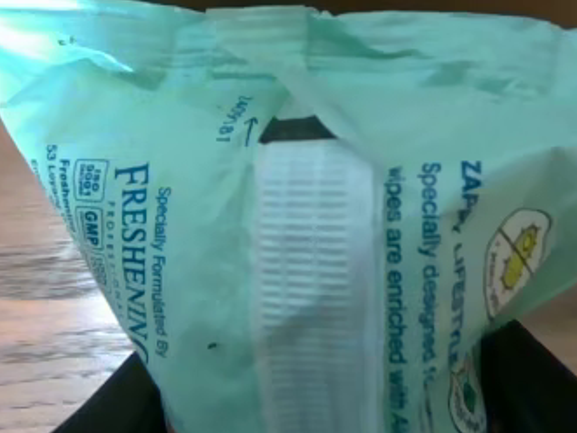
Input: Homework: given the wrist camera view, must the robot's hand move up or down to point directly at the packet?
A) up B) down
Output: A) up
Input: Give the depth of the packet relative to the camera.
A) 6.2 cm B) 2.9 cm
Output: A) 6.2 cm
